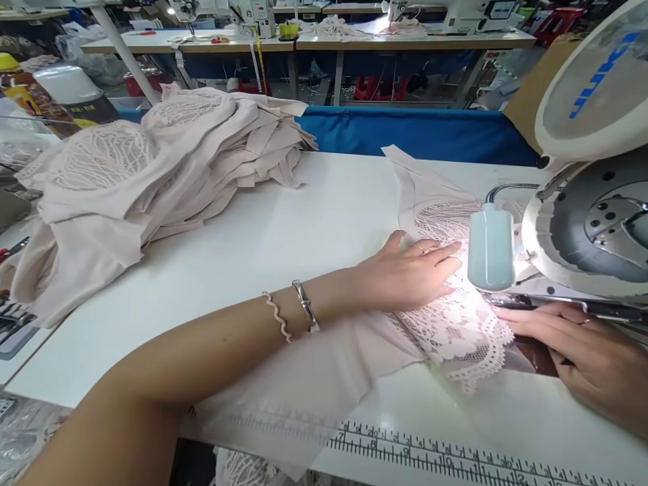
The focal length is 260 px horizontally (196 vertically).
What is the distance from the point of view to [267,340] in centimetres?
22.3

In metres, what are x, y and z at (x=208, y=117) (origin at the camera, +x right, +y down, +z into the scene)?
(-0.148, -0.214, 0.296)

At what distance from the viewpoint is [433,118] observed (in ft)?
2.04

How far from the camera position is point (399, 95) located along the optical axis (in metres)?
1.96

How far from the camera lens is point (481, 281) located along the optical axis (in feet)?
0.66

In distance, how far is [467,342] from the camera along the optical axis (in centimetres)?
25.9

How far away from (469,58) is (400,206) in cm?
177.7

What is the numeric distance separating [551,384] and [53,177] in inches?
22.94

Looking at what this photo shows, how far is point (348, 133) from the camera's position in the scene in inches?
26.79

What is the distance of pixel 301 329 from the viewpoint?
23.5cm

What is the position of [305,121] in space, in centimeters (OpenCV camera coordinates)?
(-5.1, -44.7, 66.1)

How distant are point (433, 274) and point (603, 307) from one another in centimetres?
12.4

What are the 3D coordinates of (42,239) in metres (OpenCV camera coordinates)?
(-0.350, -0.006, 0.286)

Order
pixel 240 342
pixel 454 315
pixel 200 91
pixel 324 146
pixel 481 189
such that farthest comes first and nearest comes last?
pixel 324 146, pixel 481 189, pixel 200 91, pixel 454 315, pixel 240 342

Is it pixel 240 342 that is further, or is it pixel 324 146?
pixel 324 146

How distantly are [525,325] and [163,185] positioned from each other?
406 mm

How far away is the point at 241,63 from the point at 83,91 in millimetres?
1439

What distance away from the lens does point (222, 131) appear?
302 mm

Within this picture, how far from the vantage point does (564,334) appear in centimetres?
24.6

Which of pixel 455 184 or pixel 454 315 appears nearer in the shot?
pixel 454 315

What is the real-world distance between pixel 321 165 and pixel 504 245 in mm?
357

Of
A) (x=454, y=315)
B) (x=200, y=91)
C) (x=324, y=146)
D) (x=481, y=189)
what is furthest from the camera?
(x=324, y=146)

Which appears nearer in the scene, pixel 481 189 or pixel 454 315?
pixel 454 315
